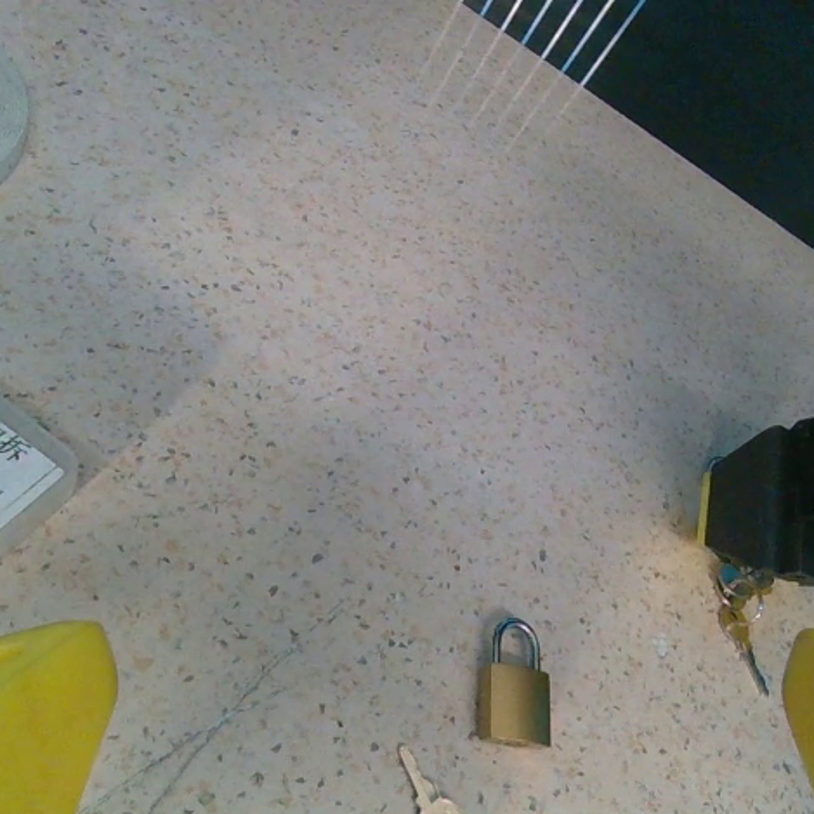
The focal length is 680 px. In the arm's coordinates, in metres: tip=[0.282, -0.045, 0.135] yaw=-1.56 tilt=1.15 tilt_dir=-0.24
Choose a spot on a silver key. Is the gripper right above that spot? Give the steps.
Silver key: pixel (434, 806)
Going straight down, the gripper lands at: (221, 770)
Offset right in the image ~ 0.066 m
Offset up in the image ~ -0.005 m
Image right, in the arm's axes = (cos(yaw), sin(yaw)) = (cos(-1.56), sin(-1.56)) = (0.011, -1.000)
Image up, in the arm's axes = (-sin(yaw), cos(yaw)) = (1.000, 0.011)
Move = offset right * image right + offset up * image up = 0.066 * (0.011, -1.000) + (-0.005) * (1.000, 0.011) = (-0.004, -0.066) m
New position = tip + move = (0.282, -0.045) + (-0.004, -0.066) = (0.278, -0.111) m
Distance to move = sqrt((-0.004)**2 + (-0.066)**2) = 0.066 m
Lined up (within 0.02 m)? 0.066 >= 0.02, so no
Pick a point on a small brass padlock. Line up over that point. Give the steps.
Small brass padlock: pixel (512, 719)
Going straight down, the gripper lands at: (221, 770)
Offset right in the image ~ 0.089 m
Offset up in the image ~ 0.021 m
Image right, in the arm's axes = (cos(yaw), sin(yaw)) = (cos(-1.56), sin(-1.56)) = (0.011, -1.000)
Image up, in the arm's axes = (-sin(yaw), cos(yaw)) = (1.000, 0.011)
Move = offset right * image right + offset up * image up = 0.089 * (0.011, -1.000) + 0.021 * (1.000, 0.011) = (0.022, -0.089) m
New position = tip + move = (0.282, -0.045) + (0.022, -0.089) = (0.304, -0.134) m
Distance to move = sqrt(0.022**2 + (-0.089)**2) = 0.092 m
Lined up to begin with (within 0.02 m)? 0.092 >= 0.02, so no
